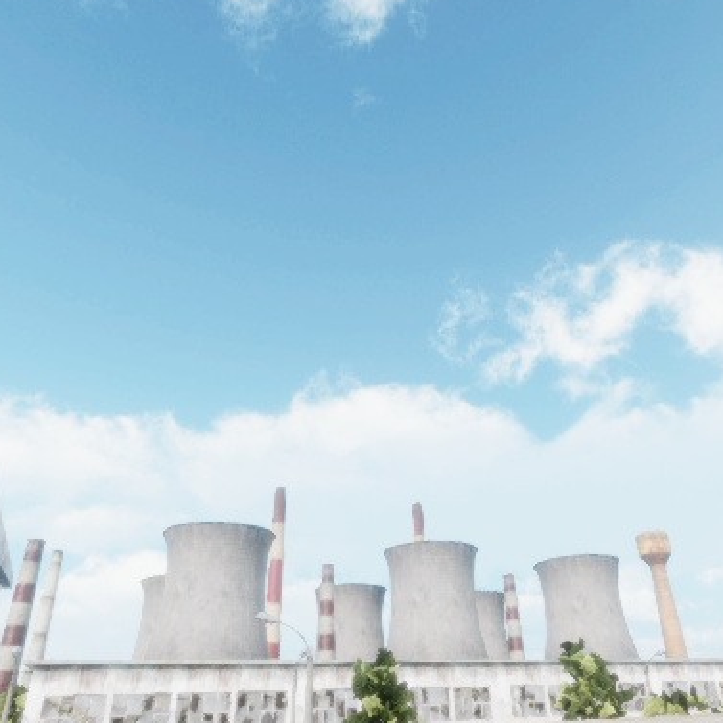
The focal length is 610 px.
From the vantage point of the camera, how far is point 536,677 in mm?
52446

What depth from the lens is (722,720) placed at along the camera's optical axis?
23.4 meters

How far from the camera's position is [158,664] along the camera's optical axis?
43002mm

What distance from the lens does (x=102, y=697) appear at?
142ft

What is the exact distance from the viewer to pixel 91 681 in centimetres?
4119

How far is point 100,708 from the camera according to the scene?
4301cm

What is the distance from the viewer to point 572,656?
3586 cm

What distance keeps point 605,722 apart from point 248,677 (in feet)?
97.3

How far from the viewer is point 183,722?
62.3 meters

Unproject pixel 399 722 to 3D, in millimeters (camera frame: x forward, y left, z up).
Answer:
(29492, -2062, -18219)

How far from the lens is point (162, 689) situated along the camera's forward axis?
4233 cm

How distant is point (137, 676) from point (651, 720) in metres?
33.9

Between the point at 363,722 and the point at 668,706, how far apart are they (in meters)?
21.9

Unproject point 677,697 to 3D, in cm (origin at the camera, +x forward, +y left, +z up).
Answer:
(3774, -2116, -2245)

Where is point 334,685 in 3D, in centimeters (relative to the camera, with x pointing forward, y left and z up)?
(4628, 185, -2541)
